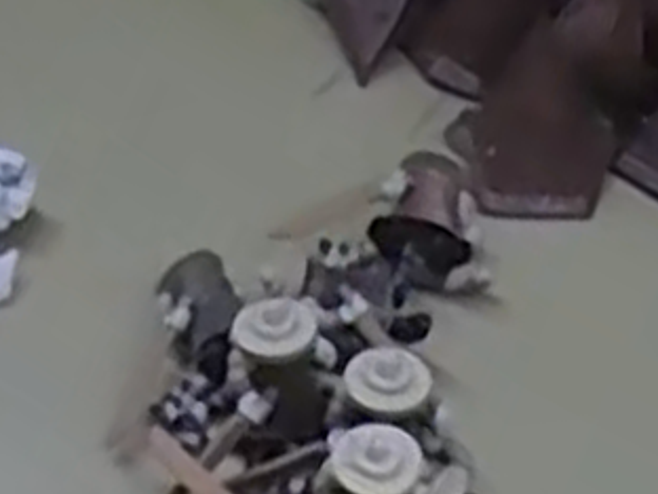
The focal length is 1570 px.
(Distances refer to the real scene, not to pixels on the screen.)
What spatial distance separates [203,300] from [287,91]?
137mm

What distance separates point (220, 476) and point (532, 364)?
0.396 ft

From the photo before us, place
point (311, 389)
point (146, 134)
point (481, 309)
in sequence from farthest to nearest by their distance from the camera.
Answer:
point (146, 134) > point (481, 309) > point (311, 389)

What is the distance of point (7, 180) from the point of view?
59.8 centimetres

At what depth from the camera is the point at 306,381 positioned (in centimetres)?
52.2

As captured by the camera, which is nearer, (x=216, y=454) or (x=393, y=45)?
(x=216, y=454)

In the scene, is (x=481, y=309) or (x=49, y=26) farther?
(x=49, y=26)

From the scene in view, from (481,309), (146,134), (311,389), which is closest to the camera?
(311,389)

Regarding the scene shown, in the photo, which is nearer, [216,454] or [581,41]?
[216,454]

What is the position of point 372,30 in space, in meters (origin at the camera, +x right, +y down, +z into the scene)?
(0.019, -0.094, 0.680)

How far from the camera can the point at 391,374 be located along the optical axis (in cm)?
50.3

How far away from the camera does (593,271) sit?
1.986 feet

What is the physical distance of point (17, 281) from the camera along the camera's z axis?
0.590 m

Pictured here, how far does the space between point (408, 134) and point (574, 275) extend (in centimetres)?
10.1

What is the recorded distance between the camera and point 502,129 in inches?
24.70

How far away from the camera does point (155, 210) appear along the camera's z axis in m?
0.617

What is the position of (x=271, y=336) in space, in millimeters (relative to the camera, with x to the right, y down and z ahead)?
(-19, 29, 512)

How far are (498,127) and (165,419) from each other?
184 mm

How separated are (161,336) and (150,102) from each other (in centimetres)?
13.4

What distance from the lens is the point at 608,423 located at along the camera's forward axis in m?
0.553

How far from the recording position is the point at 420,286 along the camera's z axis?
0.580 metres

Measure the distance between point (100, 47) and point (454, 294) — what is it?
19.3 centimetres

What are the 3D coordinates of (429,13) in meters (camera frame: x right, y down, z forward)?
(0.043, -0.101, 0.679)
